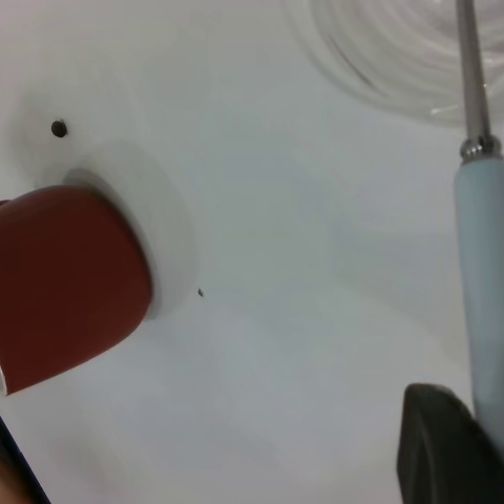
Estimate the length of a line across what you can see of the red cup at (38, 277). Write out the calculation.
True span ≈ 9.1 cm
Edge pixels: (1, 202), (81, 362)
Span in pixels = √((81 - 1)² + (362 - 202)²) = 179 px
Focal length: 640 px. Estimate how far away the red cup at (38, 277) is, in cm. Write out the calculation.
Depth = focal length · true span / span in pixels = 640 · 9.1 / 179 = 32.5 cm
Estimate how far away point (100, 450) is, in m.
0.580
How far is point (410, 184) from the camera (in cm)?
18.6
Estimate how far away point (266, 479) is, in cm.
34.6
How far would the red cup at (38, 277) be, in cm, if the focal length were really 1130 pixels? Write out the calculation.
Depth = focal length · true span / span in pixels = 1130 · 9.1 / 179 = 57.4 cm
